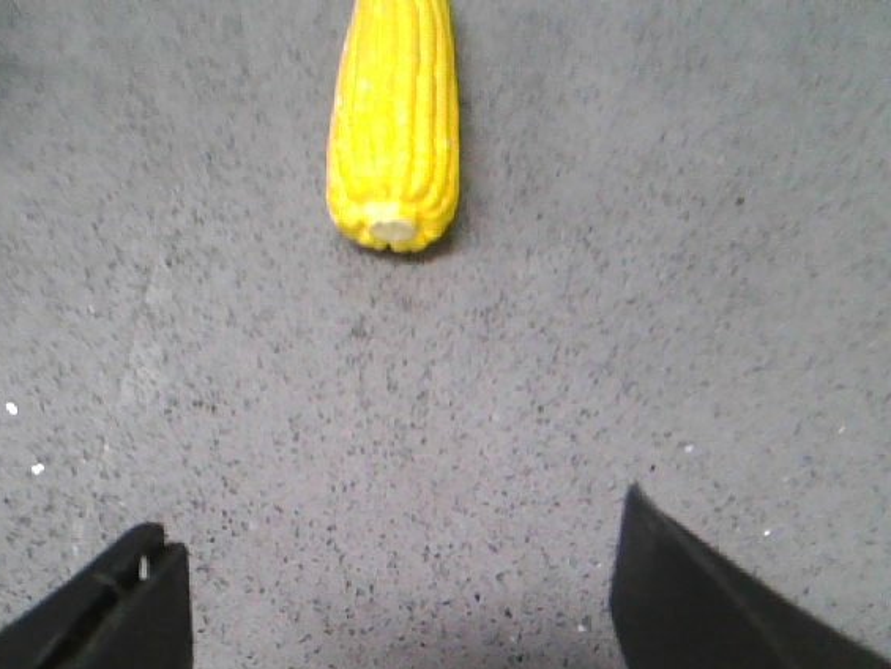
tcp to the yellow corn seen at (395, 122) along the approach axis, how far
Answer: Roughly 20.3 cm ahead of the tips.
